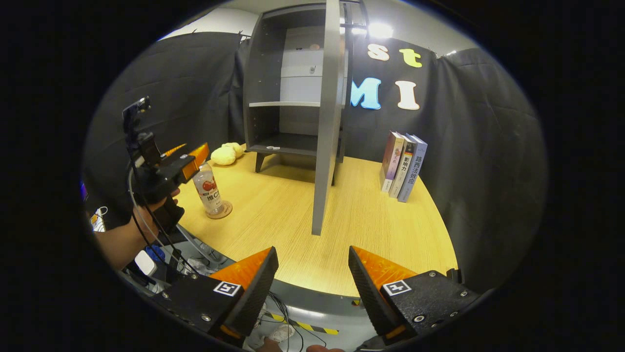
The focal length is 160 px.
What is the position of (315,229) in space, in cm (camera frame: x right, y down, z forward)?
(0.5, 13.0, 34.3)

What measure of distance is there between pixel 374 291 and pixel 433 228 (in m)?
0.466

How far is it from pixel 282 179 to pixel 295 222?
0.231m

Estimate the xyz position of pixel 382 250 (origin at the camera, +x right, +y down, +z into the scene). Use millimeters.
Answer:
(167, 194, 316)

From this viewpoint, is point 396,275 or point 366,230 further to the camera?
point 366,230

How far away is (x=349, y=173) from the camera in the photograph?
0.648 metres

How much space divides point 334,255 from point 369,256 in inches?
8.90

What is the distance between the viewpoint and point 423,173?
0.725m

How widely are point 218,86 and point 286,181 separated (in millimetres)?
896

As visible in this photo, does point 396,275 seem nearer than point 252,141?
Yes

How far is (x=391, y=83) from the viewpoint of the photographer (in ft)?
2.112

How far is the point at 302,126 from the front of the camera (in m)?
0.681

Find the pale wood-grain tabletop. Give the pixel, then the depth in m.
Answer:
(341, 220), 0.413 m

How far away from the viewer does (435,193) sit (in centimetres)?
65.7

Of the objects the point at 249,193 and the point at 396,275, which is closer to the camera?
the point at 396,275

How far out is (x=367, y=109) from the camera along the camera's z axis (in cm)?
74.7

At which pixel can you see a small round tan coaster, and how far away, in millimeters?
(222, 214), 382 millimeters

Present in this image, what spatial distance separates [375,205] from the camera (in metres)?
0.472

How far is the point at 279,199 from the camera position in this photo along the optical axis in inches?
18.70
